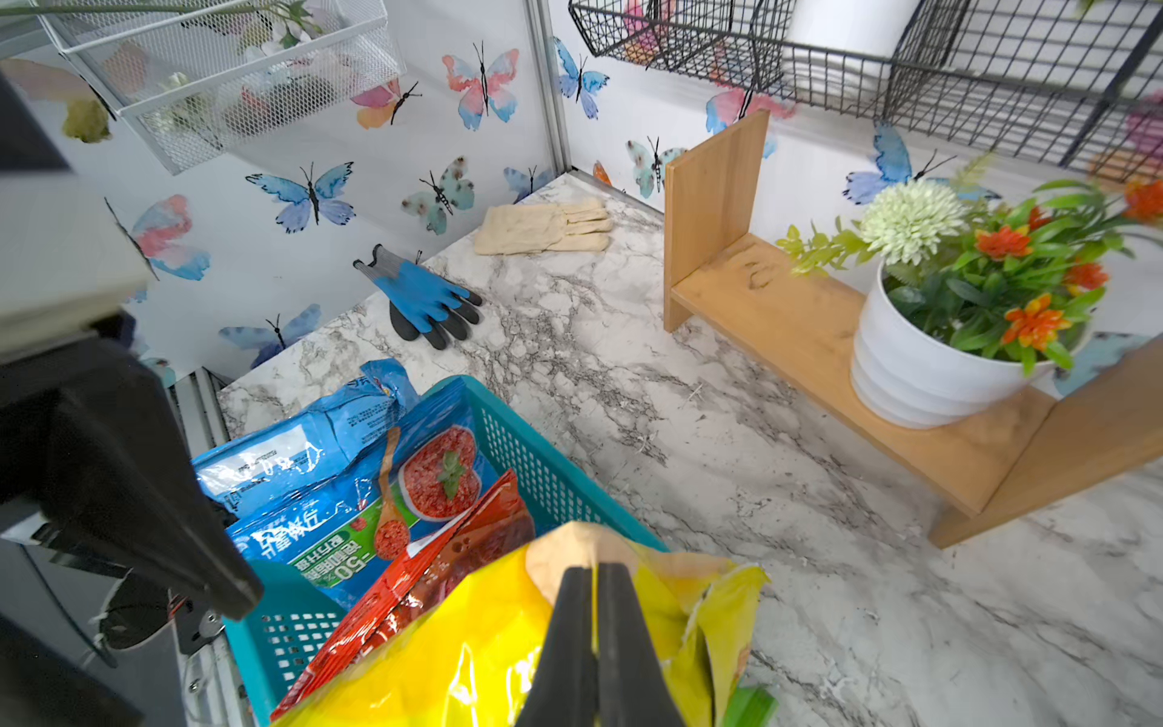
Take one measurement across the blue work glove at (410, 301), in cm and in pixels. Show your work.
True size ≈ 10.6 cm
Edges: (396, 330), (427, 270)
Size in pixels = √((427 - 396)² + (330 - 270)²) = 68 px
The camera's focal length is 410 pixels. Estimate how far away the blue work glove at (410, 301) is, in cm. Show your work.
Depth = focal length × true size / size in pixels = 410 × 10.6 / 68 = 63.9 cm
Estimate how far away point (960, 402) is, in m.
0.307
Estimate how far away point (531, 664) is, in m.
0.097
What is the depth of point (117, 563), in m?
0.118
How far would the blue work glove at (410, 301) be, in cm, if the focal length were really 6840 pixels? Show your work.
Depth = focal length × true size / size in pixels = 6840 × 10.6 / 68 = 1066.2 cm
